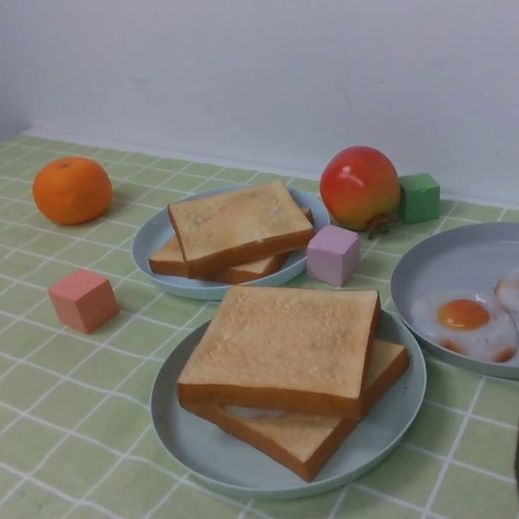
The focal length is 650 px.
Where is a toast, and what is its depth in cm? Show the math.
Position in the image: (280, 355)
Edge pixels: (201, 339), (369, 355)
Apparent span = √((369 − 201)² + (355 − 339)²) = 169 px
Actual span ≈ 11.6 cm
Distance from the camera = focal length × actual span ÷ apparent span = 650 × 11.6 ÷ 169 = 44.6 cm
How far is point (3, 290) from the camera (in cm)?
63.2
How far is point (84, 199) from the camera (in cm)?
68.4
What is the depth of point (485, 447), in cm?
41.0
